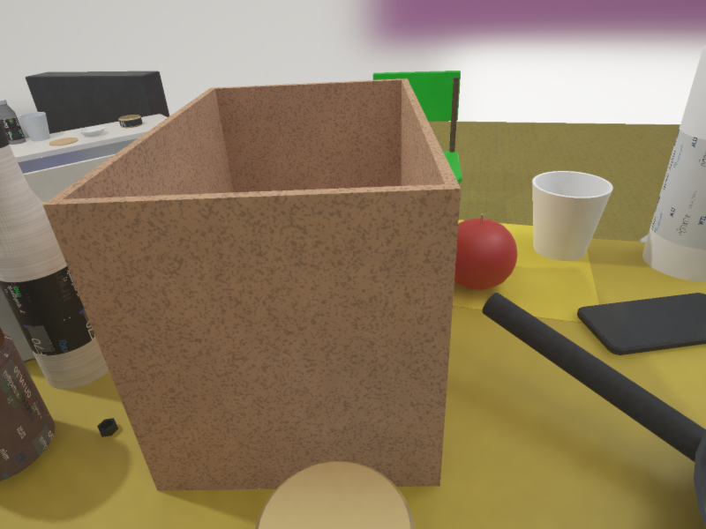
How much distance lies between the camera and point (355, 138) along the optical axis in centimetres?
50.9

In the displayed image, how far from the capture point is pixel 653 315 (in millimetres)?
476

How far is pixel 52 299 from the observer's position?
395 millimetres

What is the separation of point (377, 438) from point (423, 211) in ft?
0.530

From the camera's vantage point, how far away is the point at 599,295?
52.4cm

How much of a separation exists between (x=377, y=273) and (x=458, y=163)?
86.00 inches

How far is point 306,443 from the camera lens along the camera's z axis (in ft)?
1.035

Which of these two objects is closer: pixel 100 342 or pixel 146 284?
pixel 146 284

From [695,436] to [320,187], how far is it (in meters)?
0.395

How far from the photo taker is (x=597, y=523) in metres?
0.309

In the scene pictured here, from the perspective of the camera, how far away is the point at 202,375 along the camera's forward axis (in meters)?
0.287

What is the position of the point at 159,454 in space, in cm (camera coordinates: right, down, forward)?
(-13.0, 12.7, 32.3)

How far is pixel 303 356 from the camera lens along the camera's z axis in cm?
27.8

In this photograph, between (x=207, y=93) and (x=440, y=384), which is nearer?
(x=440, y=384)

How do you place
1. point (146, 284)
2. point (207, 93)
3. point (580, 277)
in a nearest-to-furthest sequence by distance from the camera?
point (146, 284), point (207, 93), point (580, 277)

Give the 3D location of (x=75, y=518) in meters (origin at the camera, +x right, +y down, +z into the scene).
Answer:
(-0.189, 0.173, 0.328)

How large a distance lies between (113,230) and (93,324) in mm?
64

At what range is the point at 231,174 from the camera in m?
0.531

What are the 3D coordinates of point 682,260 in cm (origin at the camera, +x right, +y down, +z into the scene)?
(36.6, -0.4, 53.5)

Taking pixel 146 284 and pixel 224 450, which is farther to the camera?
pixel 224 450

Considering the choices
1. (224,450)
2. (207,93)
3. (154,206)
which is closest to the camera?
(154,206)

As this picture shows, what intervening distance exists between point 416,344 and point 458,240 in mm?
261

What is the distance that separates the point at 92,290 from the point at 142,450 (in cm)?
12.7
